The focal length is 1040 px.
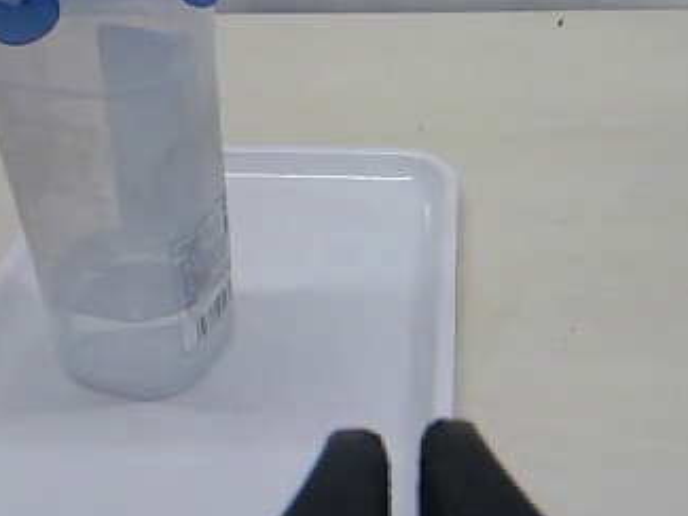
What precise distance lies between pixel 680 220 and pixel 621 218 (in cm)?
2.8

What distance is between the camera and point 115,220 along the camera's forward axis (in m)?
0.34

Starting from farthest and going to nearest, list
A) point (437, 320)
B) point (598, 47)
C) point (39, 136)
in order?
point (598, 47)
point (437, 320)
point (39, 136)

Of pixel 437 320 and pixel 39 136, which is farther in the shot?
pixel 437 320

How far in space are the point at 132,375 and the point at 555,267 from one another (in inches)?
7.59

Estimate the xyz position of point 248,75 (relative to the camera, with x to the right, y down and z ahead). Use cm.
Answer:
(-5.8, -11.2, 63.8)

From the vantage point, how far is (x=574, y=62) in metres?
0.65

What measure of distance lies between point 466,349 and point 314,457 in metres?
0.08

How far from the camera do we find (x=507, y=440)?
0.38m

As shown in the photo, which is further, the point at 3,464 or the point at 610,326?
the point at 610,326

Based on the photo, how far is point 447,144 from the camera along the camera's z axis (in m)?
0.56

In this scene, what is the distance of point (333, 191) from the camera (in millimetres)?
523

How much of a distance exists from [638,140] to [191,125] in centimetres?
30.8

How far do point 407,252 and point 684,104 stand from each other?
22.2 cm

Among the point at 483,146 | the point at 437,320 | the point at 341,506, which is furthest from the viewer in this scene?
the point at 483,146

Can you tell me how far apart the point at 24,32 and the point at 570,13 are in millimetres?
494

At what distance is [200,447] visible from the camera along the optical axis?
37.9 cm

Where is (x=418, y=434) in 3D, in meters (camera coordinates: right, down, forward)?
(0.027, 0.065, 0.382)

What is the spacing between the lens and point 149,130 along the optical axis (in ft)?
1.07

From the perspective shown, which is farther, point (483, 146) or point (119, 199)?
point (483, 146)

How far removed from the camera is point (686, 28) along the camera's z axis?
68.7 centimetres

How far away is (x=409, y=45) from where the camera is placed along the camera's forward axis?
26.47 inches

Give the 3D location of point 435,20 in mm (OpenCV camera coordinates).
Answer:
(62, -161, 705)
